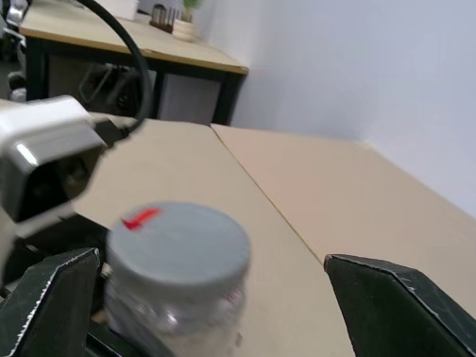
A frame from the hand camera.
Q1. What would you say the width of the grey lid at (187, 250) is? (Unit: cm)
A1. about 4.7 cm

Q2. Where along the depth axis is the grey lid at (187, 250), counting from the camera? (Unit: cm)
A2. about 12.2 cm

